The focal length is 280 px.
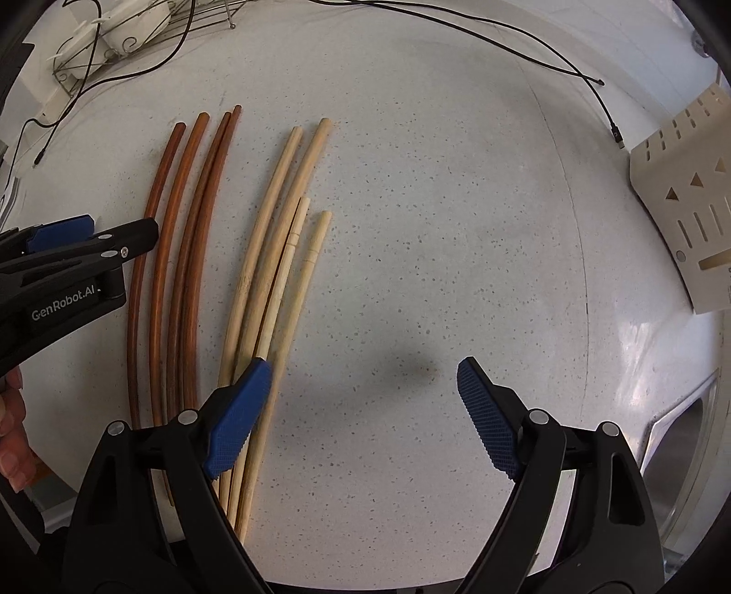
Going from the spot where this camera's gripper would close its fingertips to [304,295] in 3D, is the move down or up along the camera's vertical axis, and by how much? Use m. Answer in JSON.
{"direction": "up", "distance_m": 0.034}

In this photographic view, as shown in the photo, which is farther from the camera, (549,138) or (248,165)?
(549,138)

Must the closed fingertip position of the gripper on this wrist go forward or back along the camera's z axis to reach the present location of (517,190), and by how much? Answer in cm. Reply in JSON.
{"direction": "forward", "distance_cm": 2.6}

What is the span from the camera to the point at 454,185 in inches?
5.98

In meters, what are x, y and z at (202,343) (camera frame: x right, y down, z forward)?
(-0.085, 0.028, 0.128)

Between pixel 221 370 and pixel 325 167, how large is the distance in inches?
4.87

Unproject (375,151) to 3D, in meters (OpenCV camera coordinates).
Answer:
(0.007, -0.082, 0.153)

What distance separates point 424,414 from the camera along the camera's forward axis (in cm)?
12.9

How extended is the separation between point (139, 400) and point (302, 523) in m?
0.120

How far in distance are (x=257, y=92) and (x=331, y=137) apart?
78mm

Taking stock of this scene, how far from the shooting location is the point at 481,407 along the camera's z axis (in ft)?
0.295

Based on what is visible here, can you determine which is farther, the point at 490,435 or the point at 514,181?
the point at 514,181

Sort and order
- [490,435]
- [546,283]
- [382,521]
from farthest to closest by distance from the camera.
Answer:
1. [546,283]
2. [382,521]
3. [490,435]

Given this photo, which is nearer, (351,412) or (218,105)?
(351,412)

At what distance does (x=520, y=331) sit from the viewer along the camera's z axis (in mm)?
139

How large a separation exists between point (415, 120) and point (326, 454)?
20.5 cm

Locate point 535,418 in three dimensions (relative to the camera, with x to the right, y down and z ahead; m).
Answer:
(0.054, 0.041, 0.069)

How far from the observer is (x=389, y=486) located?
12.1 centimetres

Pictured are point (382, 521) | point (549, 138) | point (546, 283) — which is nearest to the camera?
point (382, 521)

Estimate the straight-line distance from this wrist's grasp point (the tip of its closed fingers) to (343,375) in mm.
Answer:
12

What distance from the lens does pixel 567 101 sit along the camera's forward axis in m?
0.184

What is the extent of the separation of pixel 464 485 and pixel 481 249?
0.442 ft

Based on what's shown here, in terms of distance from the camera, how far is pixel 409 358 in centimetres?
13.3

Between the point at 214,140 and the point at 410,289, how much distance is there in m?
0.156

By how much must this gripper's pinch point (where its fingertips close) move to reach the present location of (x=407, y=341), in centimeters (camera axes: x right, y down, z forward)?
(2.0, -1.1, 0.6)

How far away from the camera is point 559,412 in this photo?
0.131 meters

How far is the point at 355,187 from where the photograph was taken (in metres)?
0.148
